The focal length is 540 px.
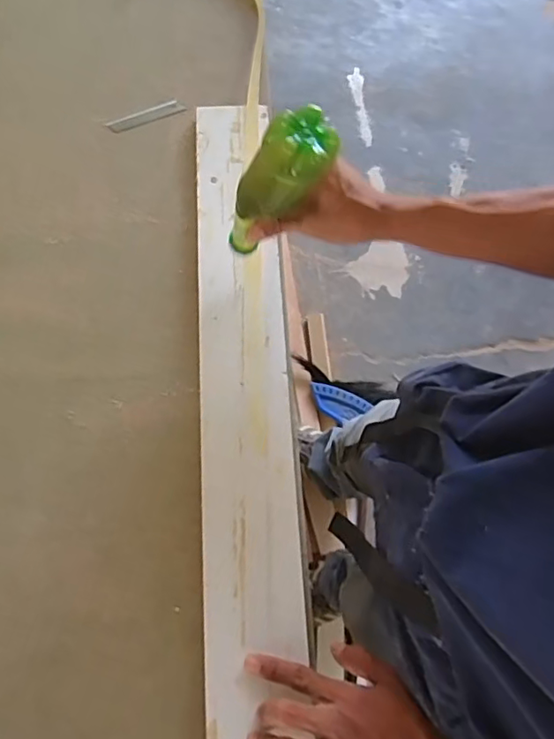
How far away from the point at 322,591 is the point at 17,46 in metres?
1.132

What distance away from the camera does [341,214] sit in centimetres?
47.8

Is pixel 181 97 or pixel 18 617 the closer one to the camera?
pixel 18 617

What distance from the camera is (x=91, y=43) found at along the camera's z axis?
68.0 cm

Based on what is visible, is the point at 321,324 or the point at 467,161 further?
the point at 467,161

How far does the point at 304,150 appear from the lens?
38.5 centimetres

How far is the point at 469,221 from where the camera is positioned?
464 mm

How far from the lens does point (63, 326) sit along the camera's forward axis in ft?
1.920

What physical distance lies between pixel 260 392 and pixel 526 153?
1528 millimetres

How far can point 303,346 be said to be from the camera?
1.378 metres

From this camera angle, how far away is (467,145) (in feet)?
5.274

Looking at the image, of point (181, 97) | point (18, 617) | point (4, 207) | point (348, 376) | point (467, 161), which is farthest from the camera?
point (467, 161)

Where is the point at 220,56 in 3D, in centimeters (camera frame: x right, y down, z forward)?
(-7.6, -42.9, 68.8)

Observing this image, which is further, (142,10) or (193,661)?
(142,10)

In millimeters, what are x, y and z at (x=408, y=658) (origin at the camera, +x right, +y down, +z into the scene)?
(100, 229, 501)

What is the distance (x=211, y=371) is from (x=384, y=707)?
31.6cm

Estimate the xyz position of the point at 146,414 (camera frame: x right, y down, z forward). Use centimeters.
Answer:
(-14.2, 4.6, 58.1)

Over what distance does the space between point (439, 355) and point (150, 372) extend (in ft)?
3.343

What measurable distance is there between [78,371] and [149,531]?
0.600ft

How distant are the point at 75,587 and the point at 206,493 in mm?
157

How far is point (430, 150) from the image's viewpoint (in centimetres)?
158.5

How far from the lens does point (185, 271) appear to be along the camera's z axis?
622 mm

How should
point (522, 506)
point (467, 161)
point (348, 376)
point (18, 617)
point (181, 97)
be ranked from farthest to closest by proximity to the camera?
point (467, 161), point (348, 376), point (181, 97), point (18, 617), point (522, 506)
